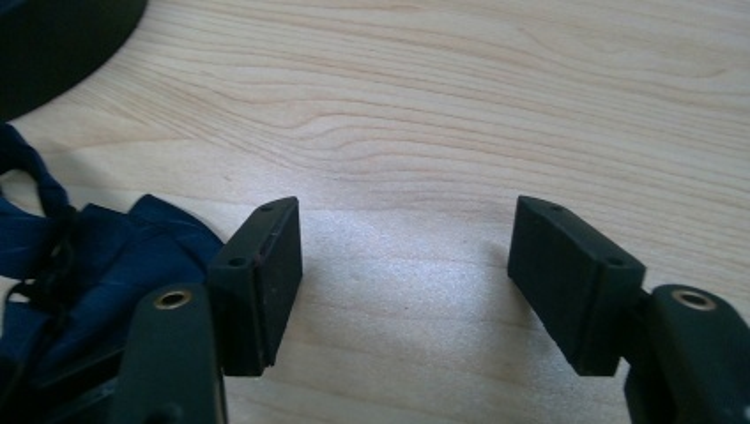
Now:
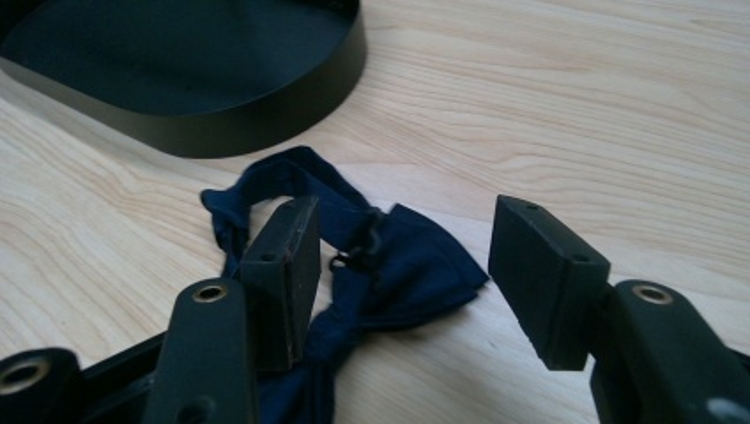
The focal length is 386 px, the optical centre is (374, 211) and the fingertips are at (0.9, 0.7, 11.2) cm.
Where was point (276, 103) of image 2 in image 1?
out of view
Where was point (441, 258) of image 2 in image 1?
[189, 266]
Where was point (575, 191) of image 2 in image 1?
[387, 156]
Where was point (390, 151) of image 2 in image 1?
[157, 123]
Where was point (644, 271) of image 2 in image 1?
[463, 250]
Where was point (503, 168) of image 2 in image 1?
[301, 135]
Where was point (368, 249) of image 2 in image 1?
[58, 271]
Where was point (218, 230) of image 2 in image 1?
out of view
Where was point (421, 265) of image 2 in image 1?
[157, 281]
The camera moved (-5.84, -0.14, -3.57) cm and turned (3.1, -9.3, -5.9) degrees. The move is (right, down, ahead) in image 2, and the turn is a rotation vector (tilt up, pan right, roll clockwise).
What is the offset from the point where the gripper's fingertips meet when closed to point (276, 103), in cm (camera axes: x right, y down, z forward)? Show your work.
Match in image 1: out of view, so can't triangulate
Estimated depth ≈ 17.5 cm
Right of the camera = (x - centre x) × depth / focal length = (276 - 374) × 17.5 / 386 = -4.4 cm
Down from the camera = (y - centre y) × depth / focal length = (103 - 211) × 17.5 / 386 = -4.9 cm
From the fingertips = (right, down, depth) - fingertips = (-4.4, -4.9, 17.5) - (0.9, 0.7, 11.2) = (-5.3, -5.6, 6.3) cm
Between the fingers? no
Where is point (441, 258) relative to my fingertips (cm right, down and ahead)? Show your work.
Match in image 1: (189, 266)
Lens distortion: small
Without the rotation = (189, 266) rotated by (-3.1, 9.3, 5.9) degrees = (255, 268)
Shift in x = 255 - 441 = -186 px
Pixels from centre = 255 - 374 = -119 px
Depth = (focal length × move right - pixels from centre × move ahead) / shift = (386 × (-5.84) - (-119) × (-3.57)) / (-186) = (-2254.24 - 424.83) / (-186) = -2679.07 / (-186) = 14.4 cm
Right of the camera = (x - centre x) × depth / focal length = (441 - 374) × 14.4 / 386 = 2.5 cm
Down from the camera = (y - centre y) × depth / focal length = (258 - 211) × 14.4 / 386 = 1.8 cm
From the fingertips = (right, down, depth) - fingertips = (2.5, 1.8, 14.4) - (0.9, 0.7, 11.2) = (1.6, 1.1, 3.2) cm
Between the fingers? no
